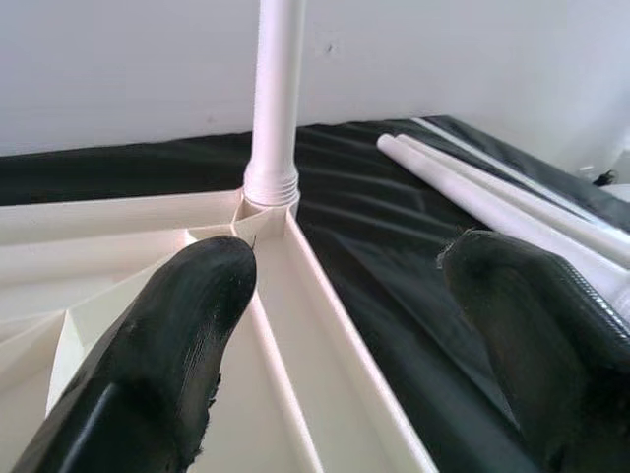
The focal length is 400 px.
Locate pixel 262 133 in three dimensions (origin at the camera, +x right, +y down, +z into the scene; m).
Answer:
(-0.045, -0.081, 0.320)

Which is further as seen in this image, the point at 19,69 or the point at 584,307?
the point at 19,69

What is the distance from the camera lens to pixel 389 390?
24.9cm

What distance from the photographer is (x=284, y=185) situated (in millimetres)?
342

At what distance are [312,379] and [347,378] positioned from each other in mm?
23

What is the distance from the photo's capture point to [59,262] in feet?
0.985

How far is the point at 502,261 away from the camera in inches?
3.09

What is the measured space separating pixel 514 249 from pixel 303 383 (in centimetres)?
20.3

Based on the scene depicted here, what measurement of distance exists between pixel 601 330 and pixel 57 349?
0.265 meters

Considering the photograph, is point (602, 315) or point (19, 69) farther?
point (19, 69)

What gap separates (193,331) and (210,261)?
18 millimetres

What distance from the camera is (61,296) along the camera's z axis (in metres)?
0.279

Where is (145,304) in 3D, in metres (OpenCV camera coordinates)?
(-0.029, 0.012, 0.066)

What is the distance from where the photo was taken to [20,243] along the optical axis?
0.312 metres

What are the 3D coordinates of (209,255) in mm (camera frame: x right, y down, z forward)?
(-23, 5, 82)

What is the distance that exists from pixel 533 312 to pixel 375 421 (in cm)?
19.5

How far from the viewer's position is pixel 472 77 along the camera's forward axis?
79.1cm

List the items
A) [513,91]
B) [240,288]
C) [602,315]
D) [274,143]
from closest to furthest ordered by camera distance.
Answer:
[602,315]
[240,288]
[274,143]
[513,91]

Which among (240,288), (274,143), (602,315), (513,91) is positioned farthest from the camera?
(513,91)

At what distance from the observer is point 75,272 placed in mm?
297

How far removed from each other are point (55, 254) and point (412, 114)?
66.5 centimetres

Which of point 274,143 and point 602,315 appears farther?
point 274,143

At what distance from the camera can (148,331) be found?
6.1 cm
